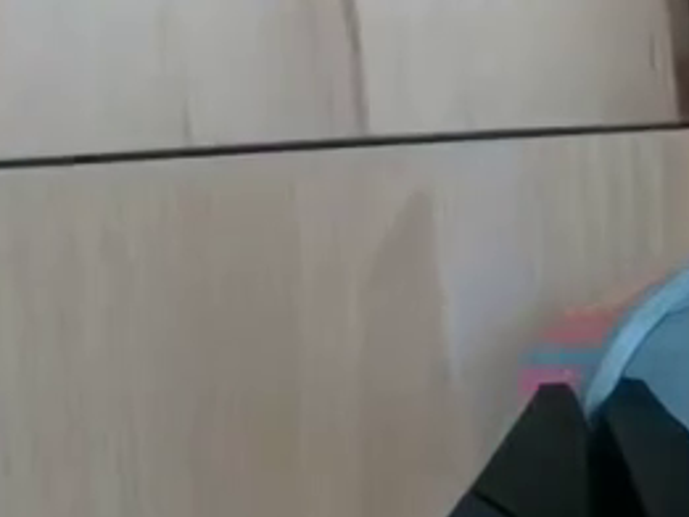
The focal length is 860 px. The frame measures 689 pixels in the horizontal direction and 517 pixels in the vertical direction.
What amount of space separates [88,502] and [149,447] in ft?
0.05

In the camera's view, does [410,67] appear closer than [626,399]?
No

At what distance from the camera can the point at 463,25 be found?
229mm

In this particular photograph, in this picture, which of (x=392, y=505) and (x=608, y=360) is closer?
(x=608, y=360)

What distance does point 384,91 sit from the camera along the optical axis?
0.23m

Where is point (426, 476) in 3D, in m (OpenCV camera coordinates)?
(0.017, 0.043, 0.168)

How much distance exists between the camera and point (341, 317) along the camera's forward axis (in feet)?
0.56

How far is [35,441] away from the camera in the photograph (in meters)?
0.17

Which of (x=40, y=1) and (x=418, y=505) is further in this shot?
(x=40, y=1)

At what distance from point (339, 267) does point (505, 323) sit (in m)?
0.04

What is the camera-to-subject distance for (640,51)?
23.2 cm

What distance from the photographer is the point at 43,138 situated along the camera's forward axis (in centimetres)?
21.7

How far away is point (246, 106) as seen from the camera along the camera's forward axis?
8.74 inches

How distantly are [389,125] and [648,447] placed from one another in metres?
0.15

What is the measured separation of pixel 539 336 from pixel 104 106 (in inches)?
4.73

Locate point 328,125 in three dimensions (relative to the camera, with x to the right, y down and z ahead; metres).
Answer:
(-0.003, -0.034, 0.223)

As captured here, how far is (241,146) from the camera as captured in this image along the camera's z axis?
22.2 centimetres

